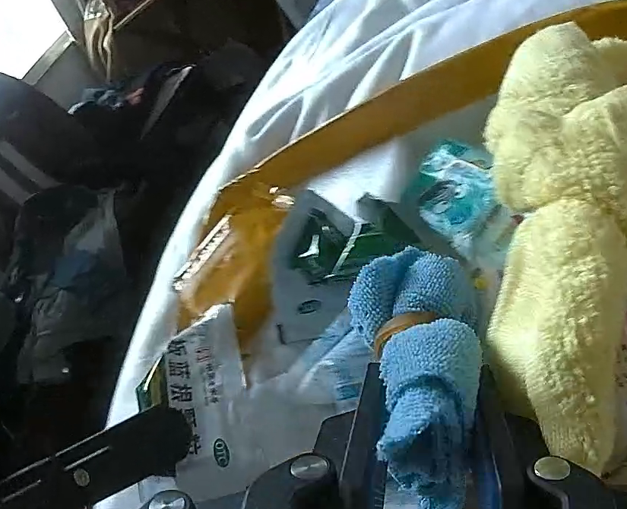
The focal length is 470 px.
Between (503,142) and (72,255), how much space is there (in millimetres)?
1278

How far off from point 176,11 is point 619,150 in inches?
91.03

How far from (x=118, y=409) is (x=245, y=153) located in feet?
0.711

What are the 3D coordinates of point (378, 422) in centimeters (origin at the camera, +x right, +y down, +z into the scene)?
(1.2, 3.5, 9.2)

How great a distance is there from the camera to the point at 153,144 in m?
1.438

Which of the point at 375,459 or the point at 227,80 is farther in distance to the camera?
the point at 227,80

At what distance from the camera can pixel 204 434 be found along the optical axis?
0.520 ft

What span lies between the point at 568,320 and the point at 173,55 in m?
2.227

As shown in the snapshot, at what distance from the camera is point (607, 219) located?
8.3 centimetres

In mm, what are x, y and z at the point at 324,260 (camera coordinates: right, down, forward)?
(4, 2, 178)

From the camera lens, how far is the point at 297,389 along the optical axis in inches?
6.28

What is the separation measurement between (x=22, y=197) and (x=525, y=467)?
1709mm

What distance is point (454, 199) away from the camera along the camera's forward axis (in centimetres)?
20.0

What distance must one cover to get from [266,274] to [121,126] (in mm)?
1385

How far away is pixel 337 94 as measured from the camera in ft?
1.010

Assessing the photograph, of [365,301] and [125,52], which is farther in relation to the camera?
[125,52]

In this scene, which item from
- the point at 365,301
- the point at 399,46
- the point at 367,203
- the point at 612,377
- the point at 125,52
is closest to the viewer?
the point at 612,377

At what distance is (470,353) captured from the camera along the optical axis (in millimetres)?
95

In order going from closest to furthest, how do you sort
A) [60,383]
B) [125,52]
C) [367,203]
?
[367,203]
[60,383]
[125,52]

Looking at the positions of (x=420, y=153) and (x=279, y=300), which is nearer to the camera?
(x=279, y=300)

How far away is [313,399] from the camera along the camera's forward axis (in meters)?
0.154

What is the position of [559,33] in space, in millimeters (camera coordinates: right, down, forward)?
(75, -72, 122)

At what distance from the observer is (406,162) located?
0.229 meters
